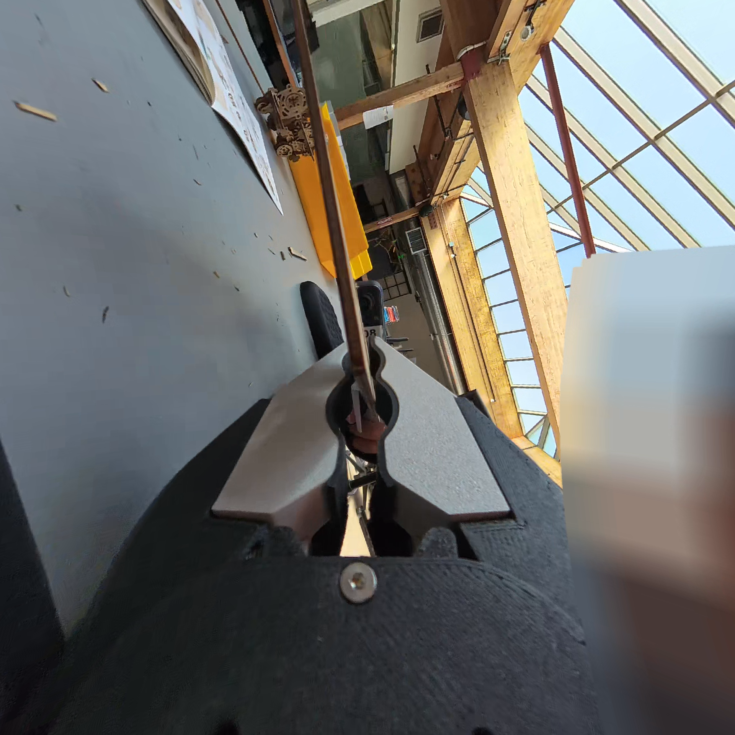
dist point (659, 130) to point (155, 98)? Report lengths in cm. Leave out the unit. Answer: 634.3
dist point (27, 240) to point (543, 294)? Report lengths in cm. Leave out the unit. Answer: 511.0
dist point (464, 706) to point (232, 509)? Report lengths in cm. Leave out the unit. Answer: 5.0
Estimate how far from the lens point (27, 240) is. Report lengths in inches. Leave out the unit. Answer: 3.2
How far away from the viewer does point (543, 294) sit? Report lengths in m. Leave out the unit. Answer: 4.376
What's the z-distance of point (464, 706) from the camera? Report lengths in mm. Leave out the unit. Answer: 39
